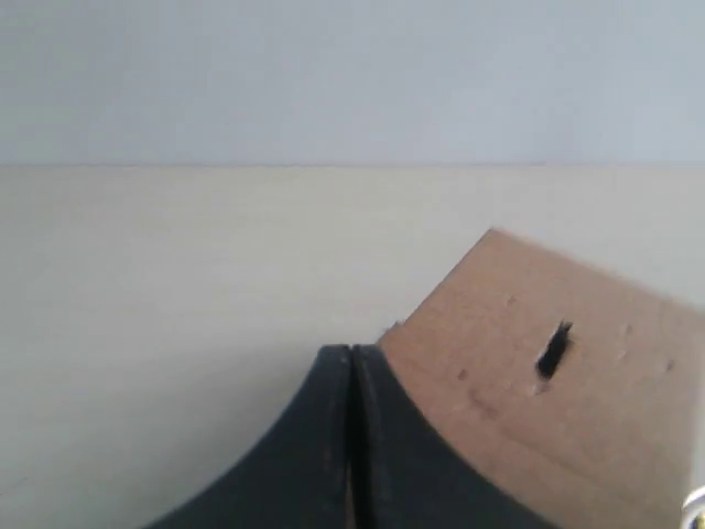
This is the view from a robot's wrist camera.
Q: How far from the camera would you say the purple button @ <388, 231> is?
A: No purple button visible.
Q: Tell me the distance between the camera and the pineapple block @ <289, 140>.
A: Not in this picture.
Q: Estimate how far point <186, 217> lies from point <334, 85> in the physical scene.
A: Roughly 22.5 centimetres.
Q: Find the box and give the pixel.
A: <573, 431>
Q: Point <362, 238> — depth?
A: Roughly 54.5 centimetres.
